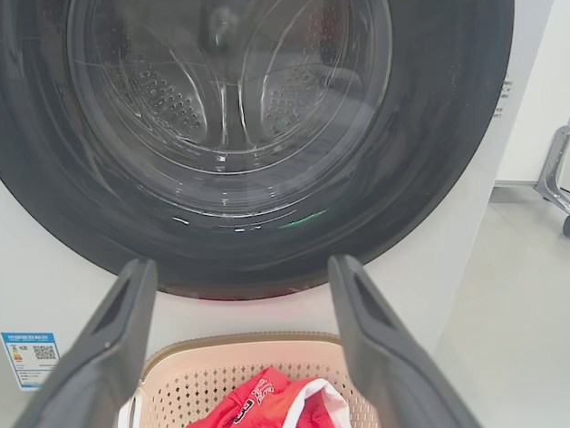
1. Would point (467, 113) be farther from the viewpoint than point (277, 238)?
No
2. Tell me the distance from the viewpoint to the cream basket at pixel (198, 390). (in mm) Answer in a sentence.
The depth is 485 millimeters.
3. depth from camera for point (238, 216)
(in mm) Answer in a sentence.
That's 431 millimeters.
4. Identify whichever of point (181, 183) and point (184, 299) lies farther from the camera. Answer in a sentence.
Point (184, 299) is deeper.
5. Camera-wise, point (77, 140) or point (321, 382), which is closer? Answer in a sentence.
Point (77, 140) is closer.
